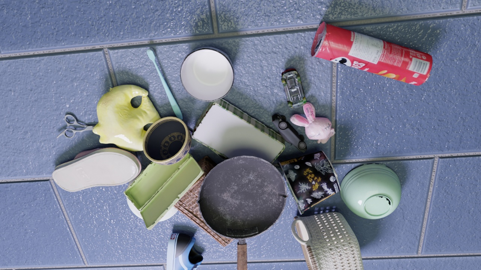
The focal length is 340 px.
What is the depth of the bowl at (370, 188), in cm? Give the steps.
Edge pixels: (340, 191), (401, 191)
Physical size ≈ 15.3 cm
Size in pixels = 401 - 340 = 61 px
Depth = focal length * physical size / size in pixels = 340 * 15.3 / 61 = 85.3 cm
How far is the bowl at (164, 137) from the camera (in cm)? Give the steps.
Edge pixels: (143, 141), (191, 141)
Physical size ≈ 11.1 cm
Size in pixels = 191 - 143 = 48 px
Depth = focal length * physical size / size in pixels = 340 * 11.1 / 48 = 78.6 cm
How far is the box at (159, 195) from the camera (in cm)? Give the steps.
Edge pixels: (190, 154), (135, 215)
Physical size ≈ 19.5 cm
Size in pixels = sqrt((190 - 135)^2 + (215 - 154)^2) = 82 px
Depth = focal length * physical size / size in pixels = 340 * 19.5 / 82 = 80.9 cm
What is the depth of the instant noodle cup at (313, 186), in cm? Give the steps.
Edge pixels: (281, 161), (303, 213)
Physical size ≈ 13.4 cm
Size in pixels = sqrt((303 - 281)^2 + (213 - 161)^2) = 56 px
Depth = focal length * physical size / size in pixels = 340 * 13.4 / 56 = 81.4 cm
